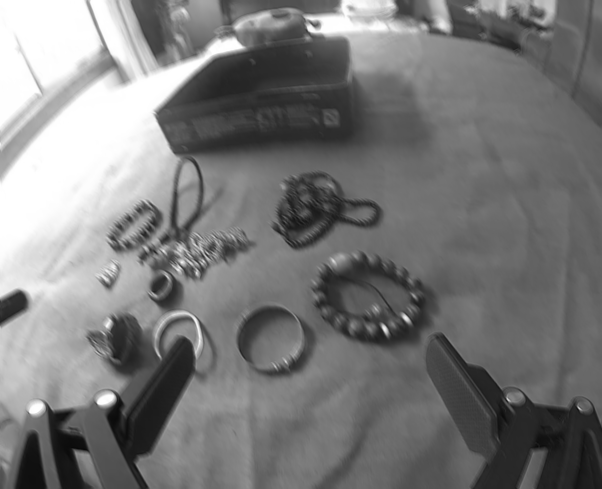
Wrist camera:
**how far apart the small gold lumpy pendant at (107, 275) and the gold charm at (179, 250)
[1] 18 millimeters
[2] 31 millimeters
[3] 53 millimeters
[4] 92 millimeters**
[4]

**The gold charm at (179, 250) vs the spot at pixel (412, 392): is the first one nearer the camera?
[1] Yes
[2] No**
[2]

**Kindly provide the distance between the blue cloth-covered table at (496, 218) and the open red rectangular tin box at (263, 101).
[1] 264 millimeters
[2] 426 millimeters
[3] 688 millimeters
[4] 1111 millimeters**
[1]

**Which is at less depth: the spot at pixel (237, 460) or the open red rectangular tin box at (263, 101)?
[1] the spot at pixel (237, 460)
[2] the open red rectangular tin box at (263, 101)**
[1]

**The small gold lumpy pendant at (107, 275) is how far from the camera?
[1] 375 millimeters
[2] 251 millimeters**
[2]

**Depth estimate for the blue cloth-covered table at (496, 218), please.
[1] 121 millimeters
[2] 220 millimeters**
[2]

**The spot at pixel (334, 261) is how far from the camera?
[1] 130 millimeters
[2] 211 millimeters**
[2]

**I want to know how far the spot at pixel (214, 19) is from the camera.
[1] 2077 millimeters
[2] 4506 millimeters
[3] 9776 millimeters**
[1]

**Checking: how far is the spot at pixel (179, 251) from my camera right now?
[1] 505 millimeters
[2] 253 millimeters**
[2]

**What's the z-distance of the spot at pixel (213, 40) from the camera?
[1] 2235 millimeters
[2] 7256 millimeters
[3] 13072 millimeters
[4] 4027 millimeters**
[1]

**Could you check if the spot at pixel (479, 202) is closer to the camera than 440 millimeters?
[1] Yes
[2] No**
[1]

